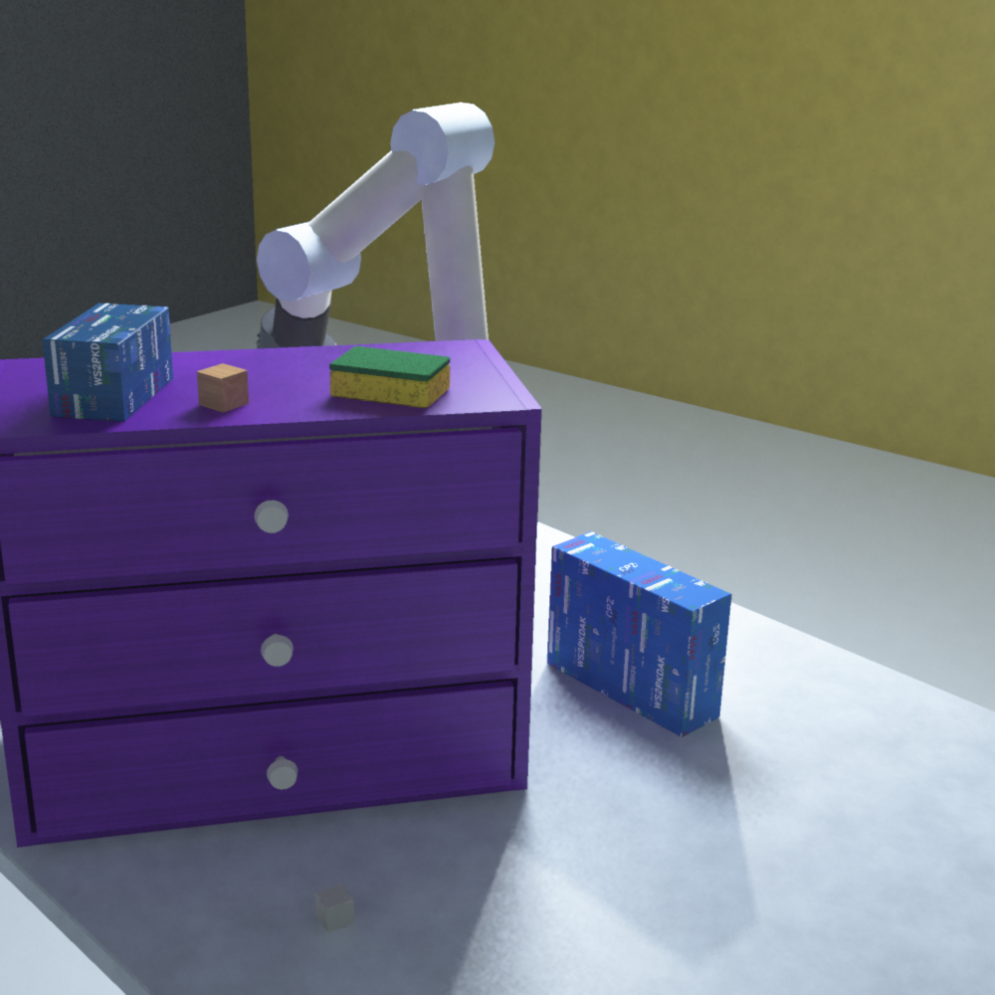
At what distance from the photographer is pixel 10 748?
4.029 ft

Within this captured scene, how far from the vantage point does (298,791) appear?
51.12 inches

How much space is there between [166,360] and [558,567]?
0.509 meters

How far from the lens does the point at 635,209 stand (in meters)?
4.945

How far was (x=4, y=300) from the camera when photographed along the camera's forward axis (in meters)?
5.182

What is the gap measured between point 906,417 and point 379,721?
142.45 inches

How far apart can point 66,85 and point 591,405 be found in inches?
89.81

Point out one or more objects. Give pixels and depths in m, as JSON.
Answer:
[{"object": "sponge", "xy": [389, 376], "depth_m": 1.209}, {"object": "cube", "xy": [223, 387], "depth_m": 1.183}]

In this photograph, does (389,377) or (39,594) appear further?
(39,594)

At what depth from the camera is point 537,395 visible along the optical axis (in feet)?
16.744

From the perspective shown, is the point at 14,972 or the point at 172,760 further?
the point at 14,972

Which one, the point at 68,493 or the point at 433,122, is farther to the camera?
the point at 433,122

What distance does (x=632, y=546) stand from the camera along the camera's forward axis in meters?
3.901

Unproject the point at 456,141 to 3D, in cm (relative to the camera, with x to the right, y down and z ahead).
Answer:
(-4.4, -38.3, 150.2)

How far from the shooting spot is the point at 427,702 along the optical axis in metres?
1.293

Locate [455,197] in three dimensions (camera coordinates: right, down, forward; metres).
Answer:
(-0.047, -0.330, 1.536)

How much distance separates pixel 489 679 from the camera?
4.304ft

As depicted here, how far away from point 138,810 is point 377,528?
1.128 ft
